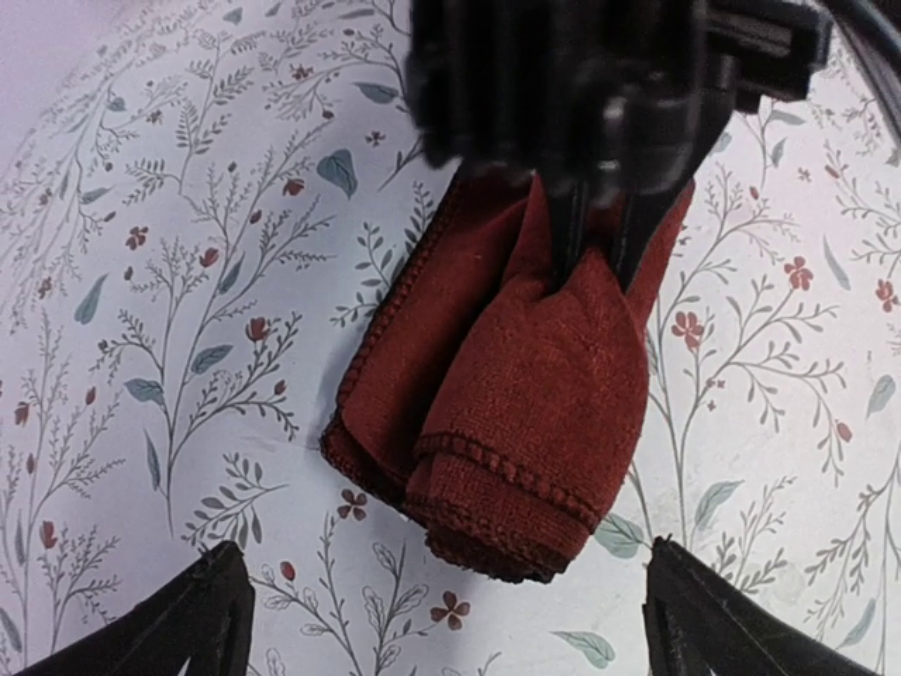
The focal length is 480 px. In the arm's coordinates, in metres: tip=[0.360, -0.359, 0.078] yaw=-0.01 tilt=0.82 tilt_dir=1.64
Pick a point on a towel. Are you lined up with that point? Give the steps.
Towel: at (493, 395)
Going straight down, the gripper lands at: (455, 562)
Offset right in the picture ≈ 0.011 m
Offset up in the picture ≈ 0.044 m
Picture right, in the arm's axes = (cos(yaw), sin(yaw)) = (cos(-0.01), sin(-0.01)) = (1.000, -0.010)
Picture up, in the arm's axes = (-sin(yaw), cos(yaw)) = (0.010, 1.000)
Move = offset right × picture right + offset up × picture up = 0.011 × (1.000, -0.010) + 0.044 × (0.010, 1.000) = (0.011, 0.044) m
Target = tip + move = (0.360, -0.359) + (0.011, 0.044) = (0.371, -0.315) m
Length of the move = √(0.011² + 0.044²) = 0.045 m
Lined up (within 0.02 m)? 0.045 ≥ 0.02, so no
